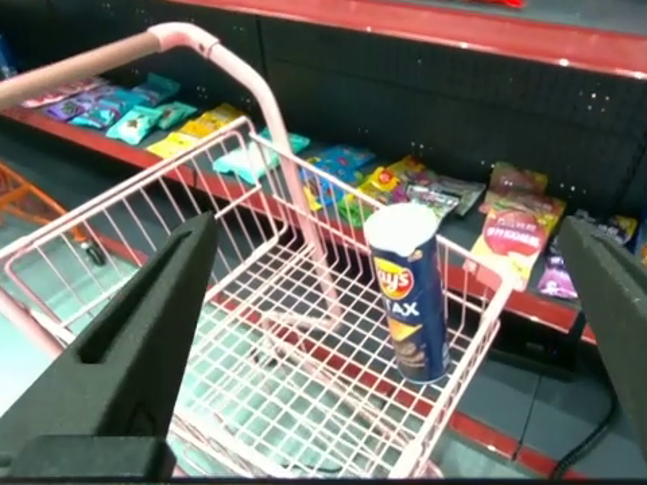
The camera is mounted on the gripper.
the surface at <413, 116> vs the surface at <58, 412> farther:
the surface at <413, 116>
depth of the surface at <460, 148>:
939 mm
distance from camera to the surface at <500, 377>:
1015 mm
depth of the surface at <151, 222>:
1522 mm
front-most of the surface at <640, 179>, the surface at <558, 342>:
the surface at <640, 179>
